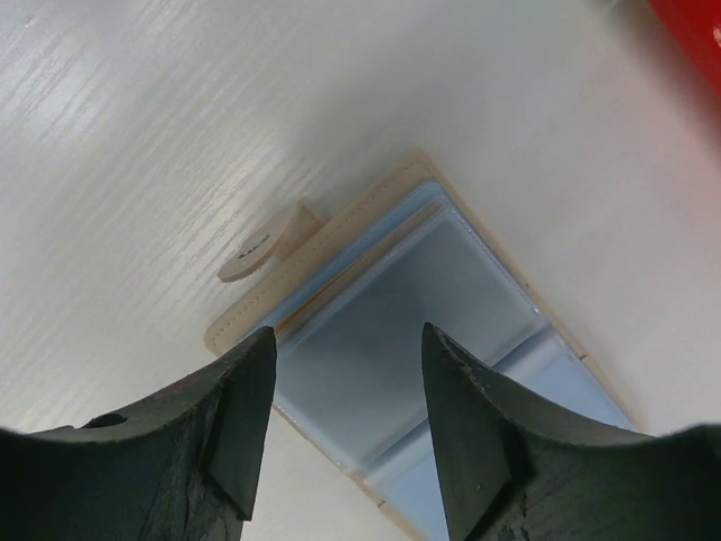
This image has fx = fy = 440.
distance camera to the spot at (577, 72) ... 148 millimeters
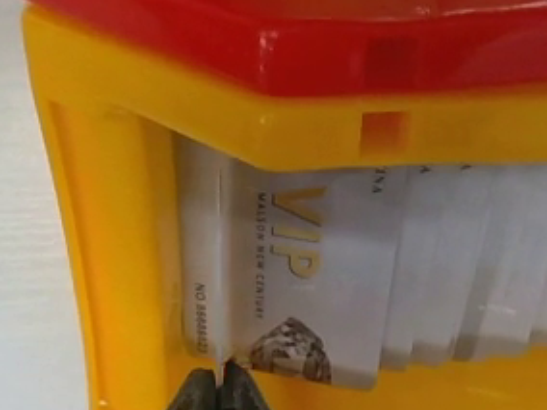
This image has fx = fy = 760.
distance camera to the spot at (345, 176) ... 170 millimeters
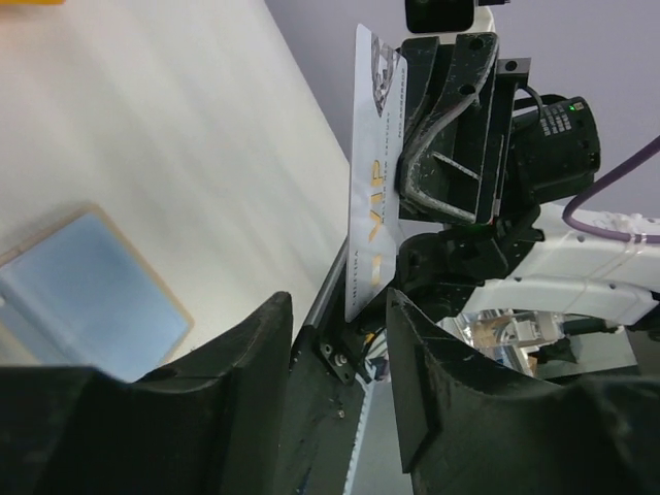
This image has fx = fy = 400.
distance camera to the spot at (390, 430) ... 487 millimeters
